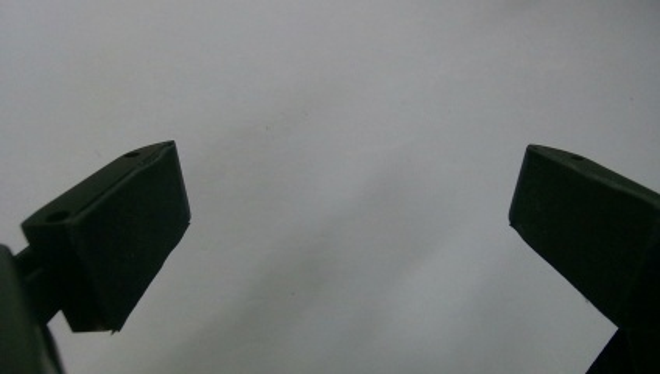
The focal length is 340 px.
**between the point at (408, 257) and the point at (435, 22) which is further from camera
Return JSON.**
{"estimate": "point at (435, 22)"}

**Which one is less deep in the scene, the point at (10, 172) or the point at (617, 92)? Return JSON.**
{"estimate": "point at (10, 172)"}

**Using depth, how far is the point at (565, 240) from the point at (408, 257) (millimeters)? Return JSON.**
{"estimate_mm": 89}

**How much more remote from the camera is the point at (139, 39) than the point at (455, 299) (millimeters)? Return JSON.**
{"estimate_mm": 61}

**What distance is the point at (565, 240) from the camera at (millimeters)? Return JSON.**
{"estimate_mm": 71}

